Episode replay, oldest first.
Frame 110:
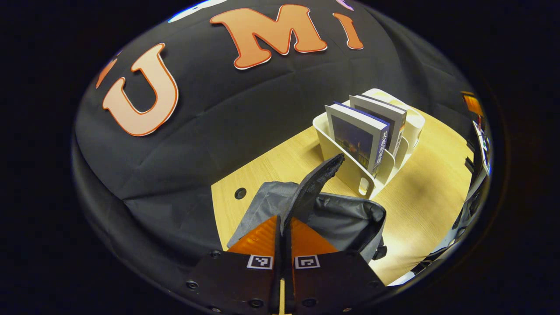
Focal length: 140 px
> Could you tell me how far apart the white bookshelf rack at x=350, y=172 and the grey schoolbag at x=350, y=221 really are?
14.7 cm
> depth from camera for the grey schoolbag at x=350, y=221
29.7 cm
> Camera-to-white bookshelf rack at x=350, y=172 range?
32.9 cm
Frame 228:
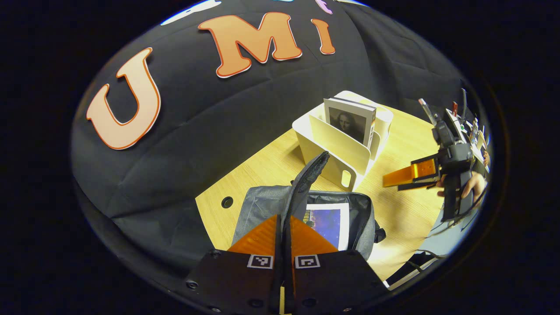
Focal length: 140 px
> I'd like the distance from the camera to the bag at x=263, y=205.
42.0 cm
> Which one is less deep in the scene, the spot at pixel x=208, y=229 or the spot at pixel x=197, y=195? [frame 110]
the spot at pixel x=208, y=229
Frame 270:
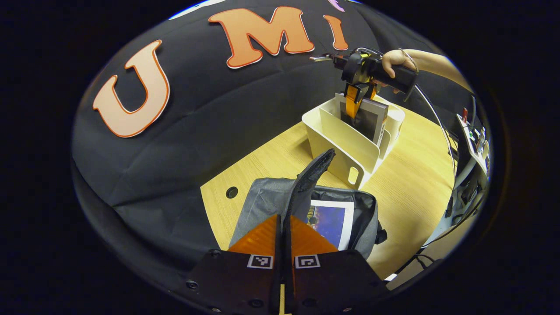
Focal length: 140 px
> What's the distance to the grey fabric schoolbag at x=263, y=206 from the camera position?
41.2 cm
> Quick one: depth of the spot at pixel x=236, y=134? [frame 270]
53.8 cm
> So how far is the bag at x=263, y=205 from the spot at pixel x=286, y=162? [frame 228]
24.4 cm
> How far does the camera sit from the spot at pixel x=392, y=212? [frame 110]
27.1 cm
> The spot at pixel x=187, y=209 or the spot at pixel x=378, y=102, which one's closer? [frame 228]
the spot at pixel x=187, y=209
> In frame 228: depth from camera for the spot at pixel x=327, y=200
36.3 cm
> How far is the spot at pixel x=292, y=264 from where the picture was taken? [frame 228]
6.1 cm
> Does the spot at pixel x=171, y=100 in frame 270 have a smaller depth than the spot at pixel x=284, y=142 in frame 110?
yes
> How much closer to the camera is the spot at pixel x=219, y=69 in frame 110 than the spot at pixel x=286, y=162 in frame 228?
28.4 cm
